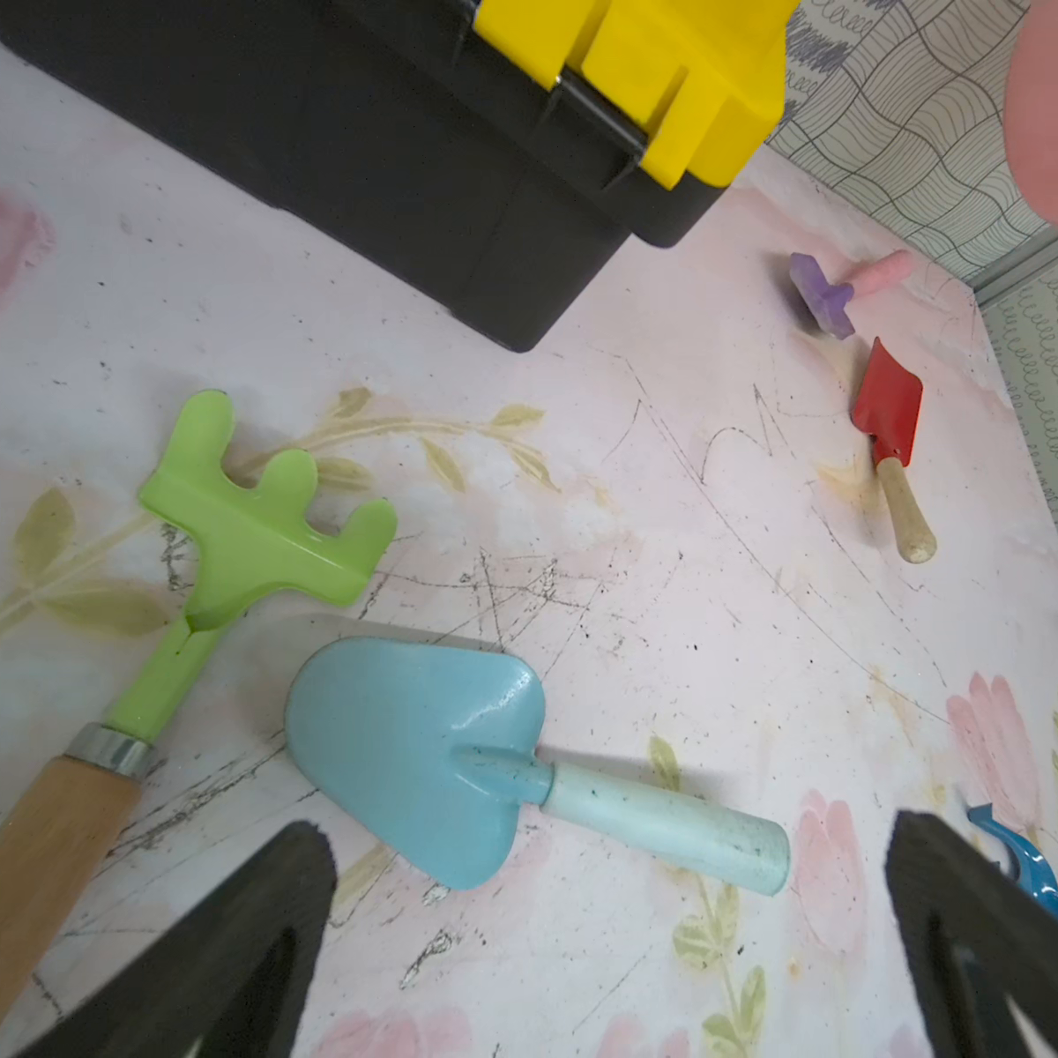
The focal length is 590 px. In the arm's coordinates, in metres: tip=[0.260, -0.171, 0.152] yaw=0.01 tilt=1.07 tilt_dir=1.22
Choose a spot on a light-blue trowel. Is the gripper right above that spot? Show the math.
Light-blue trowel: pixel (415, 750)
Spot straight below the gripper: (401, 855)
Offset right in the image ≈ 0.000 m
Offset up in the image ≈ 0.029 m
Image right, in the arm's axes = (cos(yaw), sin(yaw)) = (cos(0.01), sin(0.01)) = (1.000, 0.010)
Image up, in the arm's axes = (-sin(yaw), cos(yaw)) = (-0.010, 1.000)
Move = offset right * image right + offset up * image up = 0.000 * (1.000, 0.010) + 0.029 * (-0.010, 1.000) = (0.000, 0.029) m
New position = tip + move = (0.260, -0.171) + (0.000, 0.029) = (0.260, -0.142) m
Length of the move = sqrt(0.000^2 + 0.029^2) = 0.029 m
Lined up (within 0.02 m)? 0.029 >= 0.02, so no
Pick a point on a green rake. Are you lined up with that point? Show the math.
Green rake: pixel (262, 530)
Spot straight below the gripper: (401, 855)
Offset right in the image ≈ -0.061 m
Offset up in the image ≈ 0.089 m
Image right, in the arm's axes = (cos(yaw), sin(yaw)) = (cos(0.01), sin(0.01)) = (1.000, 0.010)
Image up, in the arm's axes = (-sin(yaw), cos(yaw)) = (-0.010, 1.000)
Move = offset right * image right + offset up * image up = -0.061 * (1.000, 0.010) + 0.089 * (-0.010, 1.000) = (-0.062, 0.088) m
New position = tip + move = (0.260, -0.171) + (-0.062, 0.088) = (0.198, -0.083) m
Length of the move = sqrt((-0.062)^2 + 0.088^2) = 0.108 m
Lined up (within 0.02 m)? 0.108 >= 0.02, so no
